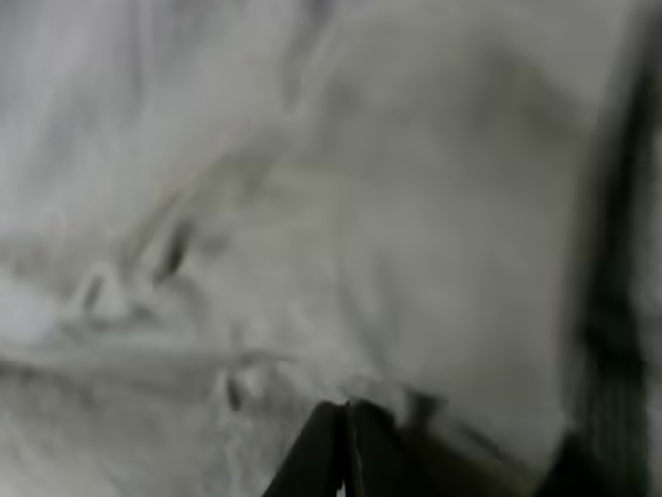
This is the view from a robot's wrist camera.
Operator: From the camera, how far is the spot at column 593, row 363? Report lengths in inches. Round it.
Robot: 3 in
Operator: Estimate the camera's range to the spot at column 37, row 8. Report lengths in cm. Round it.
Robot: 15 cm
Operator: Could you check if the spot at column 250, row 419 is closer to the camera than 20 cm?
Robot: yes
